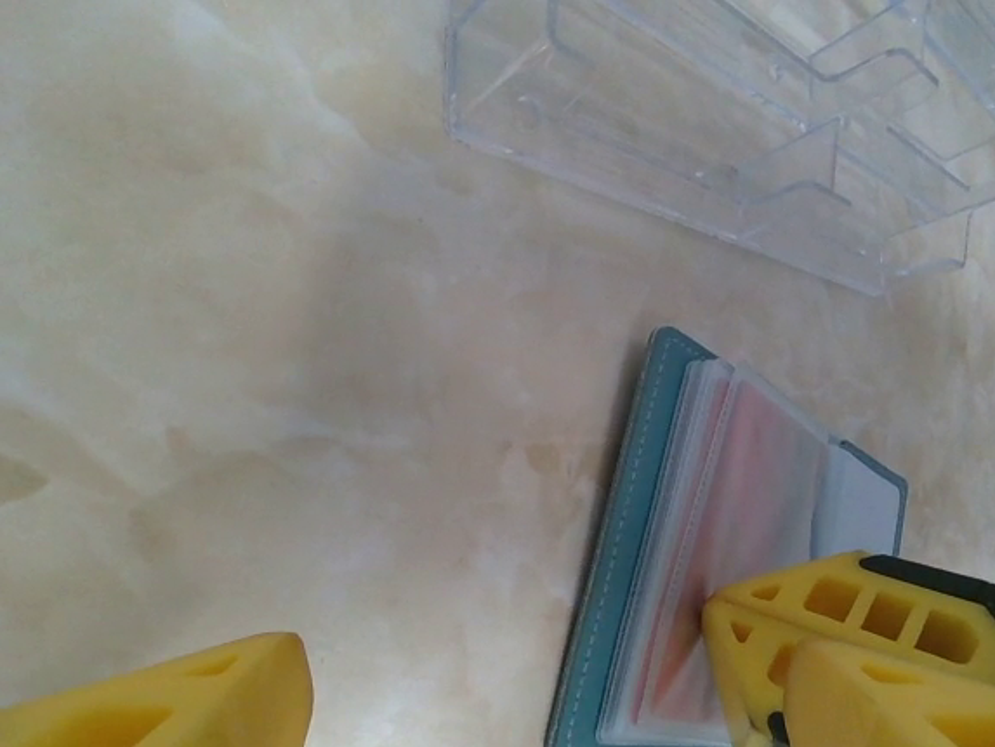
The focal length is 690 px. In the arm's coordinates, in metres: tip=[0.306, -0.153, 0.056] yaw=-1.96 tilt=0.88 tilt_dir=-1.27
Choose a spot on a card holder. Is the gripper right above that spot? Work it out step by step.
Card holder: pixel (615, 575)
Spot straight below the gripper: (387, 619)
Offset right in the picture ~ 0.054 m
Offset up in the picture ~ 0.003 m
Picture right, in the arm's axes = (cos(yaw), sin(yaw)) = (cos(-1.96), sin(-1.96)) = (-0.379, -0.925)
Picture up, in the arm's axes = (-sin(yaw), cos(yaw)) = (0.925, -0.379)
Move = offset right * picture right + offset up * picture up = 0.054 * (-0.379, -0.925) + 0.003 * (0.925, -0.379) = (-0.018, -0.051) m
Goal = tip + move = (0.306, -0.153) + (-0.018, -0.051) = (0.288, -0.204) m
Length of the move = sqrt((-0.018)**2 + (-0.051)**2) = 0.054 m
Lined up (within 0.02 m)? 0.054 >= 0.02, so no
